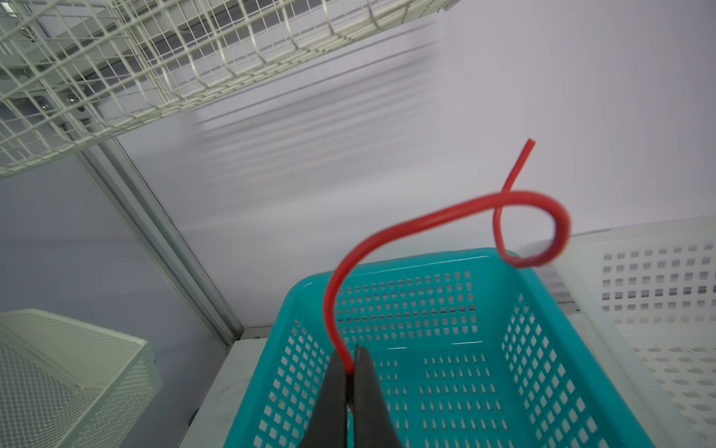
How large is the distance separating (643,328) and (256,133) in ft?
1.45

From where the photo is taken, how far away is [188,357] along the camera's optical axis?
38.2cm

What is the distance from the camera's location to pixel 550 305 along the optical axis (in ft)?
0.65

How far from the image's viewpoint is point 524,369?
8.71 inches

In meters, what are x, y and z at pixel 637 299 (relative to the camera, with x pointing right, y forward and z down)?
(0.280, 0.246, 0.072)

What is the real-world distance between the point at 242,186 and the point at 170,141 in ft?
0.31

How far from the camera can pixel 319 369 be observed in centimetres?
29.7

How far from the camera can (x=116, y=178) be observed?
12.32 inches

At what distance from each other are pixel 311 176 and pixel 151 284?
270mm

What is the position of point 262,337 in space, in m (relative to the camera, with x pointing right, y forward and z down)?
(-0.151, 0.429, 0.186)

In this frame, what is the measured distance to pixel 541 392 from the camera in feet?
0.65

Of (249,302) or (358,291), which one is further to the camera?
(249,302)

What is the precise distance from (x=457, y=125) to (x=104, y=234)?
42.0 centimetres

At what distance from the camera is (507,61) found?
0.702 ft

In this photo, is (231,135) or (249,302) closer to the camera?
(231,135)

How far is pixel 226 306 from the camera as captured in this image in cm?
43.7

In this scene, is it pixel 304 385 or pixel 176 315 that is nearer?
pixel 304 385
